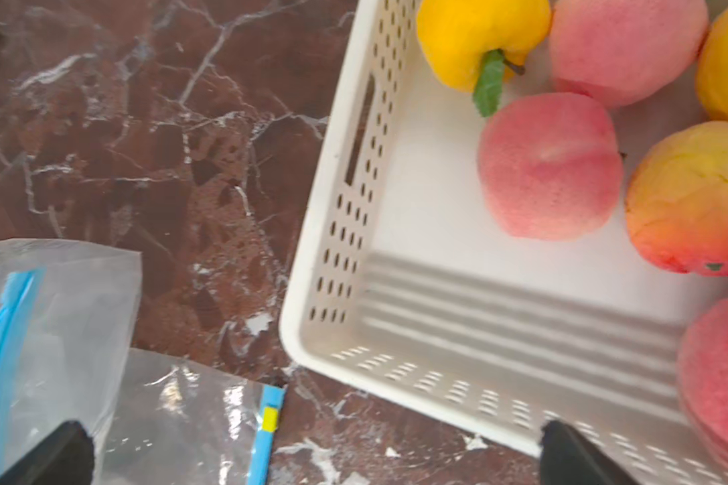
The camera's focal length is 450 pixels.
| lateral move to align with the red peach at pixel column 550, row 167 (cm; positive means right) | +11.7 |
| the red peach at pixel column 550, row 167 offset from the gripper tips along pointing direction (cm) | 14.0 |
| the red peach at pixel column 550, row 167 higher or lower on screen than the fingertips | higher |
